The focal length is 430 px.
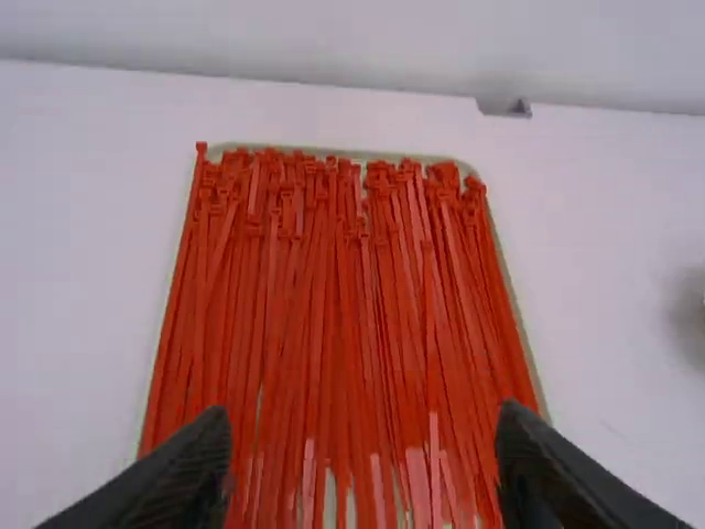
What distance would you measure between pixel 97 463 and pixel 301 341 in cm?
13.7

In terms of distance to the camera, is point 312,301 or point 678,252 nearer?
point 312,301

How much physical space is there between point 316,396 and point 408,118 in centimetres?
32.2

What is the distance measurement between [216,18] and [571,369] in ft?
1.523

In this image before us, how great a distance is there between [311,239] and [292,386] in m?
0.119

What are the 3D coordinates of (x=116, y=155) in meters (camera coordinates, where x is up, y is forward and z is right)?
(0.099, 0.376, -0.217)

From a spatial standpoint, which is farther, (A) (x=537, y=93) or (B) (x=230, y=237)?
(A) (x=537, y=93)

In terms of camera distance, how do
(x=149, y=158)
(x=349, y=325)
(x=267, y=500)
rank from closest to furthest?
(x=267, y=500)
(x=349, y=325)
(x=149, y=158)

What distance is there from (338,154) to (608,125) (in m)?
0.349

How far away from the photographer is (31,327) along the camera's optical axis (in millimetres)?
282

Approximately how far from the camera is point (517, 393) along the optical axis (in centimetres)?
30.2

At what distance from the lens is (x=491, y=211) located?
409 mm

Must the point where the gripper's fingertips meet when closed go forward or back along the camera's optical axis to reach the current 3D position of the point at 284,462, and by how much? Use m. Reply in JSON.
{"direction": "forward", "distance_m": 0.163}

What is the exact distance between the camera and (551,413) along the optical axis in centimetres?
30.5

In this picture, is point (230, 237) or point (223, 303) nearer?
point (223, 303)

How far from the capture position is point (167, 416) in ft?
0.849

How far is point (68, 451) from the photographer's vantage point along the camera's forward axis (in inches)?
9.69

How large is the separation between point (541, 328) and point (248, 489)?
244mm

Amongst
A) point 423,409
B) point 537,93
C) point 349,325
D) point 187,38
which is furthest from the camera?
point 537,93

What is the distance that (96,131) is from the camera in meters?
0.390

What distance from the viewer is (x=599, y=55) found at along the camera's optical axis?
498 millimetres

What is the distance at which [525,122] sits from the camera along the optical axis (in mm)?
498

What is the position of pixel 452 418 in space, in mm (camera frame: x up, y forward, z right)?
(-99, 285, 60)

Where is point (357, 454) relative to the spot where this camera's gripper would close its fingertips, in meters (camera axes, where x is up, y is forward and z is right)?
(-0.080, 0.170, -0.003)

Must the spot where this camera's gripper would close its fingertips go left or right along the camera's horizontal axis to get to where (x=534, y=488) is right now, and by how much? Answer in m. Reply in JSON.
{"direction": "right", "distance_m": 0.030}

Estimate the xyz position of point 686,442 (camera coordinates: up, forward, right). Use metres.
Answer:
(-0.126, 0.308, 0.235)

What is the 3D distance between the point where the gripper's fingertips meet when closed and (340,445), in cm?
18.8
